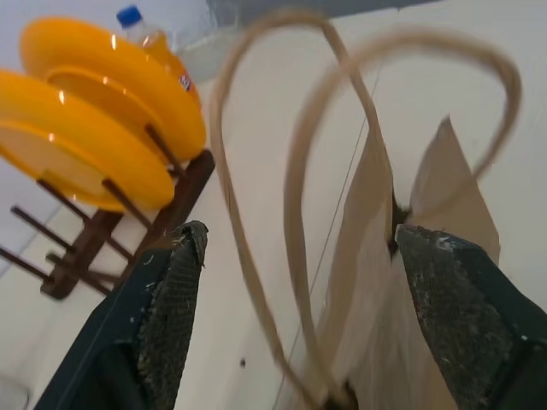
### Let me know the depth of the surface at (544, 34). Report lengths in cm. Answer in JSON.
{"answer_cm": 35.3}

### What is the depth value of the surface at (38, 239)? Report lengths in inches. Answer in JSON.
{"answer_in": 16.9}

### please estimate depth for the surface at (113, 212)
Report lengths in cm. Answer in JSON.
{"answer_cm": 39.4}

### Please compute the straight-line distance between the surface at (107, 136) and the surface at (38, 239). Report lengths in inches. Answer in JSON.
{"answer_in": 10.6}

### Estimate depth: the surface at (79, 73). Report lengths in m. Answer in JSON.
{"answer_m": 0.280}

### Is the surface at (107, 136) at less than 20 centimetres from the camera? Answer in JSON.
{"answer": false}

